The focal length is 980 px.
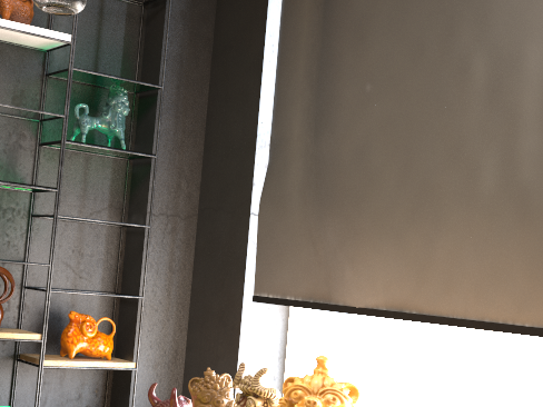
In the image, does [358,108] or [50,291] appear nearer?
[358,108]

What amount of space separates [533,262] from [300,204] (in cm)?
123

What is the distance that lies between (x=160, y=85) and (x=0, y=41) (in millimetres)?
799

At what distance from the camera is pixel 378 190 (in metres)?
3.91

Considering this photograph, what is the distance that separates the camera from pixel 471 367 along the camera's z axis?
3.84m

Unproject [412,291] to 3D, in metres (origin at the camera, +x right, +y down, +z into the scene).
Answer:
(0.53, 0.33, 3.75)

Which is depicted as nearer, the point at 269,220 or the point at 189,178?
the point at 269,220

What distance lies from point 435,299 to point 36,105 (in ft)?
6.91

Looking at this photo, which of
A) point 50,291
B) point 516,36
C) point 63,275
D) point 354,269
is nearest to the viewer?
point 516,36

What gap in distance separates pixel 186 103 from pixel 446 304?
73.5 inches

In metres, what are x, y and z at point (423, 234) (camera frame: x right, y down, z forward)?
(0.56, 0.11, 3.72)

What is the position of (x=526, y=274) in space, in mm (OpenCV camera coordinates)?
(846, 235, 3348)

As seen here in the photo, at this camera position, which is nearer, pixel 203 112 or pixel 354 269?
pixel 354 269

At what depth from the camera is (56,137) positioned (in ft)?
15.2

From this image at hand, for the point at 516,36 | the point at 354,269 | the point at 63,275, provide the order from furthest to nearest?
the point at 63,275 > the point at 354,269 > the point at 516,36

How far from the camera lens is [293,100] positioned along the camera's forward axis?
443cm

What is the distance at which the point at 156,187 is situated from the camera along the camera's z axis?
477 cm

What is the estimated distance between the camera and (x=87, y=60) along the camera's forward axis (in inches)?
187

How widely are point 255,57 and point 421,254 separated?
1.46 meters

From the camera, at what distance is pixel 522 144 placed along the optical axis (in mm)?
3429

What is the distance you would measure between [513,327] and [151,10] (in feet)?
8.26

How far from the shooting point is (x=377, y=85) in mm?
3996

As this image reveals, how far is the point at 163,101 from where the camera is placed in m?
4.80
